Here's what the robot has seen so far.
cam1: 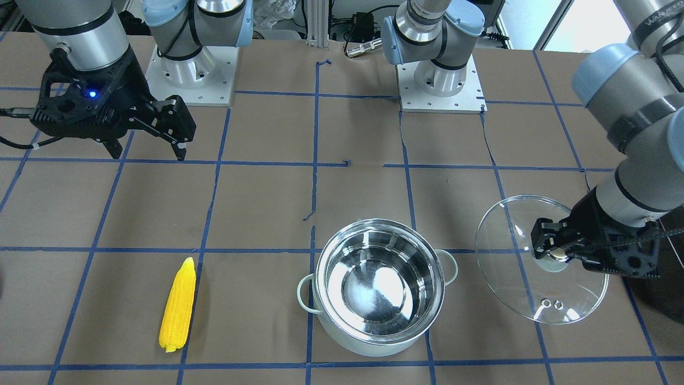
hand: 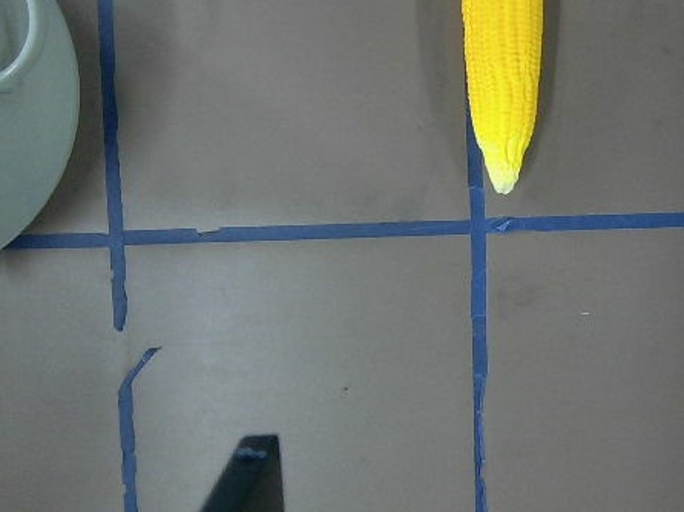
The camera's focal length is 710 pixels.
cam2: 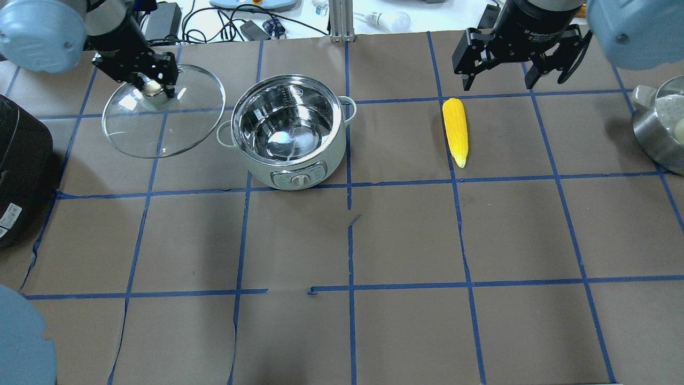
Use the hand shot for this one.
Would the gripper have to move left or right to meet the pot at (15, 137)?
left
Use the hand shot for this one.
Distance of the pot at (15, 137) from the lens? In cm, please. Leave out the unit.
38.3
